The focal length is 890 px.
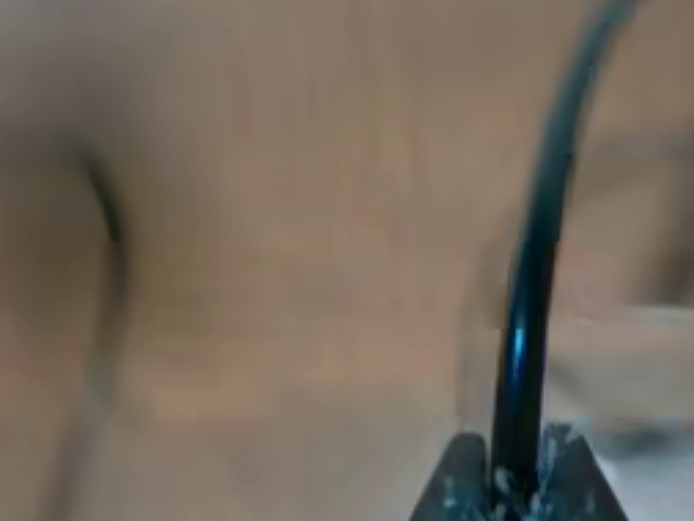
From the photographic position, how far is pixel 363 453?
0.398m

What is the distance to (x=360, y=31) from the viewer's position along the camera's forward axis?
418 mm

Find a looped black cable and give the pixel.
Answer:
(533, 237)

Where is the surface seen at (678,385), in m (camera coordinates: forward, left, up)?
(0.334, -0.129, -0.049)

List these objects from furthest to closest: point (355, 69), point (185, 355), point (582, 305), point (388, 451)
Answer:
point (185, 355) → point (355, 69) → point (388, 451) → point (582, 305)

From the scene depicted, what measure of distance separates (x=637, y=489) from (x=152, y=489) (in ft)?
0.761

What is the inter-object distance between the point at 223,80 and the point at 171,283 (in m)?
0.103

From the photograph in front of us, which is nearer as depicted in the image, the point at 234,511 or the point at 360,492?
the point at 360,492

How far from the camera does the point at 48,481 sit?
48.1cm

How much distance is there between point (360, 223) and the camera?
40.9cm

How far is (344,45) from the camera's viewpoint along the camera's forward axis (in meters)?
0.421

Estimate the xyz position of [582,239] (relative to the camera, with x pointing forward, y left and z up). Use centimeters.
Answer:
(35.8, -9.8, 0.8)

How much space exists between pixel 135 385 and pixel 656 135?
10.87 inches

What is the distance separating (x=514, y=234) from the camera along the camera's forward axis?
1.224 feet

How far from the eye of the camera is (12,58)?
1.715 feet

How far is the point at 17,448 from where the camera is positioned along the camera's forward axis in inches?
19.41

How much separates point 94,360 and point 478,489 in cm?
41.6

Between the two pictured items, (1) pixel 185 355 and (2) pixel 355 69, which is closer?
(2) pixel 355 69
